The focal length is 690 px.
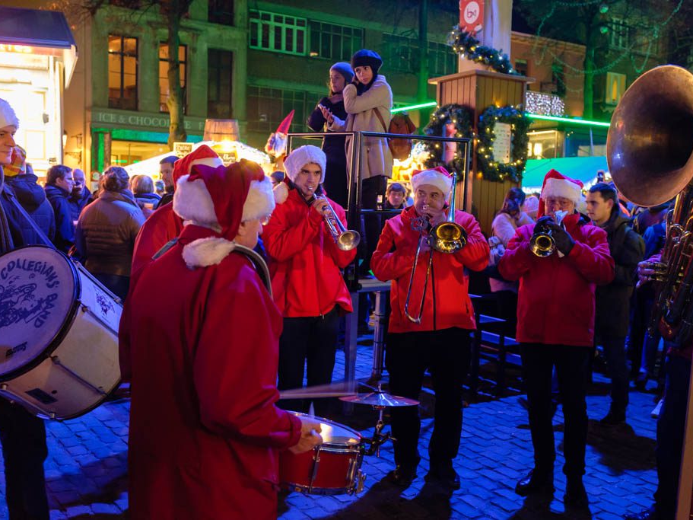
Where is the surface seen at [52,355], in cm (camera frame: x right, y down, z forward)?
(-133, 43, 310)

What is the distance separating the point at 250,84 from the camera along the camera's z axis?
3227 cm

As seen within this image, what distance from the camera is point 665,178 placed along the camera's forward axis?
376cm

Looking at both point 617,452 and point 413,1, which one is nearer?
point 617,452

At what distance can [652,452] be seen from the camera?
18.6ft

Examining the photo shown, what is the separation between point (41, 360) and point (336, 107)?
190 inches

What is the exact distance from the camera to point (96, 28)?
91.0 feet

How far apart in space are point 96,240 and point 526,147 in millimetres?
7329

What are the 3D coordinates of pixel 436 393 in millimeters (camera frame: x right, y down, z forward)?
(644, 961, 4947)

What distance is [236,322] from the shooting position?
2.23m

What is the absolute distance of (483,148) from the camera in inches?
425

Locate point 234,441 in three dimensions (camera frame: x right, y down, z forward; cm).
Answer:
(-37, 61, 230)

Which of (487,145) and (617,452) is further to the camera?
(487,145)

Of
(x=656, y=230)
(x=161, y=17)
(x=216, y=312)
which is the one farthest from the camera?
(x=161, y=17)

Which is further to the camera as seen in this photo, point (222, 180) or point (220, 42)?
point (220, 42)

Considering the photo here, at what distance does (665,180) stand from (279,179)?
5036 mm

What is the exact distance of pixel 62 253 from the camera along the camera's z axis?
3393 millimetres

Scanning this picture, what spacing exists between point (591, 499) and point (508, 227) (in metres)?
4.46

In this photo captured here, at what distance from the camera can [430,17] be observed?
3661 centimetres

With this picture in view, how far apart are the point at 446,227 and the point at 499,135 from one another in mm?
6644

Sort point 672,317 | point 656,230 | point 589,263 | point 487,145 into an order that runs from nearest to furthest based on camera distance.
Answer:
point 672,317
point 589,263
point 656,230
point 487,145

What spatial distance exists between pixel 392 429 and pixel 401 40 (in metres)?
33.2

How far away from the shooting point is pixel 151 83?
29492 millimetres
